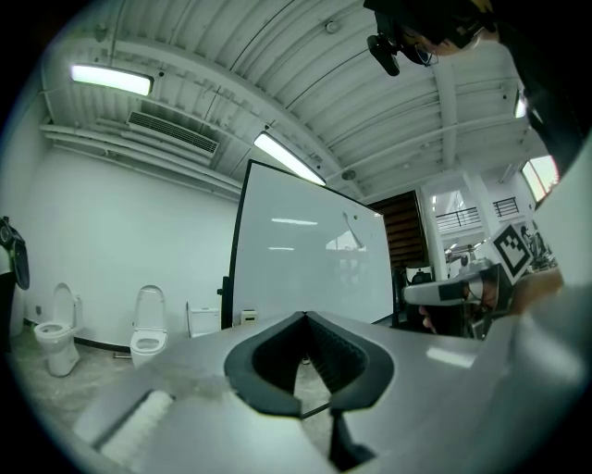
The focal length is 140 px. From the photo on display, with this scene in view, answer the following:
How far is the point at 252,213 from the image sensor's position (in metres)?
0.588

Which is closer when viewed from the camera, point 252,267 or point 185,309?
point 252,267

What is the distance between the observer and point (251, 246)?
55.1cm

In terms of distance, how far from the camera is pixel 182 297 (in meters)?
1.579

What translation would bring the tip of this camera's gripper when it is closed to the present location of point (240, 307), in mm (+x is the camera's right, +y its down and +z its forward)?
(-226, 207, 363)

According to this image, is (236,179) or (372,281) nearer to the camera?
(372,281)

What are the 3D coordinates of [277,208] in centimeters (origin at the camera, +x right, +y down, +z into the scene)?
(-9.6, -14.3, 65.4)

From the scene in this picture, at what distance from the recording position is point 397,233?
9.389ft

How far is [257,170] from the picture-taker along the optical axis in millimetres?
650

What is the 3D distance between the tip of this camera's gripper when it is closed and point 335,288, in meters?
0.660

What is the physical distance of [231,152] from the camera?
1.759 m

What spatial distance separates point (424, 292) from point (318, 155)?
1.918 m

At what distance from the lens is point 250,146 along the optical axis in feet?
5.006

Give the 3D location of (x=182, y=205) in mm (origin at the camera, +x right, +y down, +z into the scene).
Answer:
(-1810, -514, 1800)

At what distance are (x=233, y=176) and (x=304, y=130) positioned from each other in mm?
1506

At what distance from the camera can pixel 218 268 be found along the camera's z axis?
6.468ft

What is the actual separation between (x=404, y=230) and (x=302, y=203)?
3169mm

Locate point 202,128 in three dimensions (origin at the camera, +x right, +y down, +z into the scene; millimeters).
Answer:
(-1234, -1425, 1307)

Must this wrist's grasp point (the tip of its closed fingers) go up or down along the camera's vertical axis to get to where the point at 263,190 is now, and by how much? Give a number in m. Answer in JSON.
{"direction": "up", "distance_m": 0.286}

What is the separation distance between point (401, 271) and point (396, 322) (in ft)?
7.258

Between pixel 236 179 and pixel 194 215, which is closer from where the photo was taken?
pixel 194 215

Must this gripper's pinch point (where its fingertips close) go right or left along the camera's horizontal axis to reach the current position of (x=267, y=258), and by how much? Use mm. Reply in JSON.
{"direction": "left", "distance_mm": 135}

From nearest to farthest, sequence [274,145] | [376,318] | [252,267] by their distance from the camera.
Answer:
[252,267] < [376,318] < [274,145]

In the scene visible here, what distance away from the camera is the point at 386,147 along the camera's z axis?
5.018 feet

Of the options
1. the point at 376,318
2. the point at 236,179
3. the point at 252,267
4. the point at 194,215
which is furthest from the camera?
the point at 236,179

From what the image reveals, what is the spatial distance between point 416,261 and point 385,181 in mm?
2127

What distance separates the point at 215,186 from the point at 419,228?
13.742 ft
